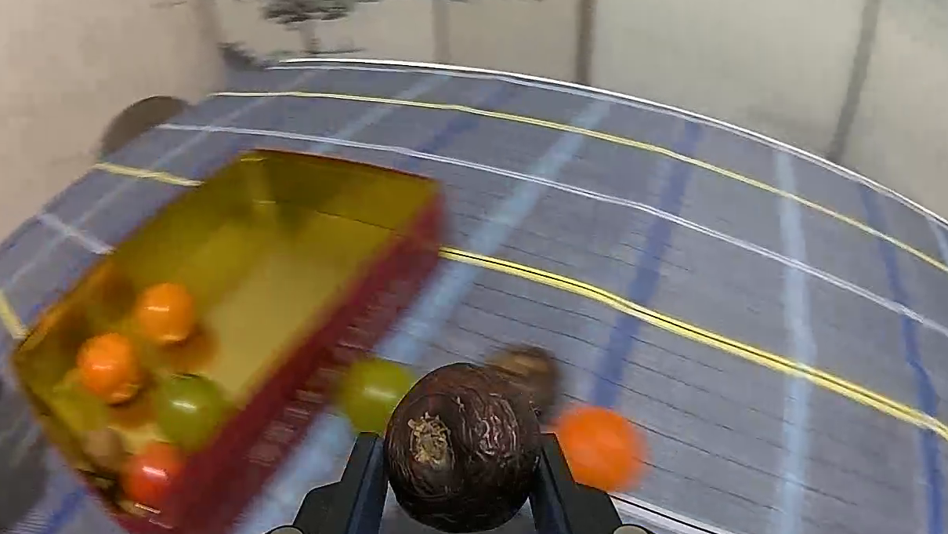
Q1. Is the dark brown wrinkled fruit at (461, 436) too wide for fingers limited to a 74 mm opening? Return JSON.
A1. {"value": false}

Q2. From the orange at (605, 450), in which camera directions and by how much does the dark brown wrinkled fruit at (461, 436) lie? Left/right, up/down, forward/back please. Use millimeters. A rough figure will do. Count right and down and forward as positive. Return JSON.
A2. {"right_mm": -55, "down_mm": -23, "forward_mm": -69}

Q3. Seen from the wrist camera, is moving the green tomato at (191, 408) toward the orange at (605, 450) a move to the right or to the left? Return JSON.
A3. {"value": "right"}

